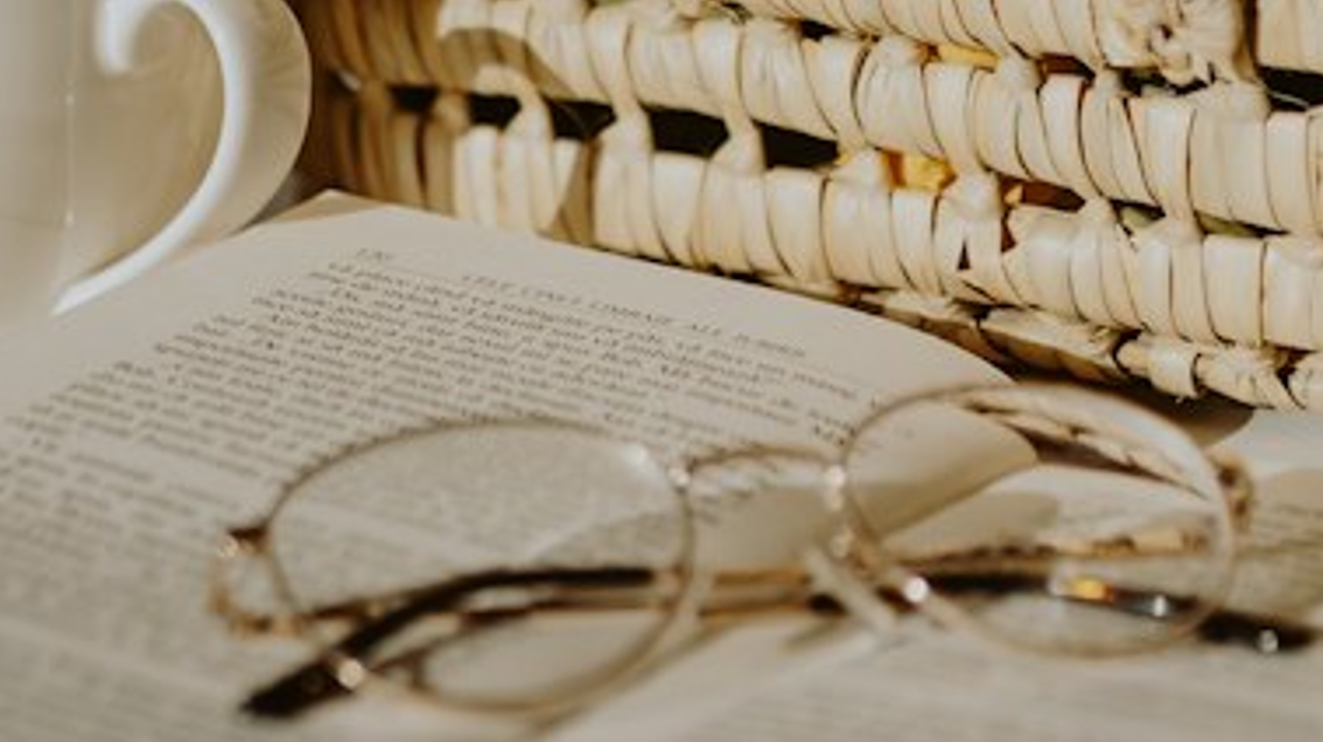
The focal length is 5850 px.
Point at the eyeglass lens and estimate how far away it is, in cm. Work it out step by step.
Location: (474, 530)
Endpoints: (271, 547), (687, 568)
Apparent size = sqrt((687 - 271)**2 + (568 - 547)**2) = 417 px
Physical size ~ 5.1 cm
Distance = focal length * physical size / apparent size = 5850 * 5.1 / 417 = 71.5 cm
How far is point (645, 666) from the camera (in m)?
0.692
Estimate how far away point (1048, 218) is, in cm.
79.9
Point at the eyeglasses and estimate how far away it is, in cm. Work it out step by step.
Location: (726, 530)
Endpoints: (211, 582), (1240, 509)
Apparent size = sqrt((1240 - 211)**2 + (582 - 509)**2) = 1032 px
Physical size ~ 12.7 cm
Distance = focal length * physical size / apparent size = 5850 * 12.7 / 1032 = 72.0 cm
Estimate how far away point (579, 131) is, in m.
0.867
